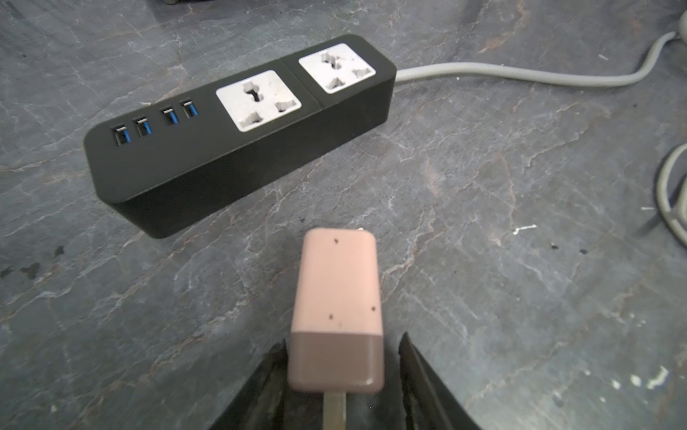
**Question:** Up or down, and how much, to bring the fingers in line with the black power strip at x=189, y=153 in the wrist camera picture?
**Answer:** A correction of 63 mm up.

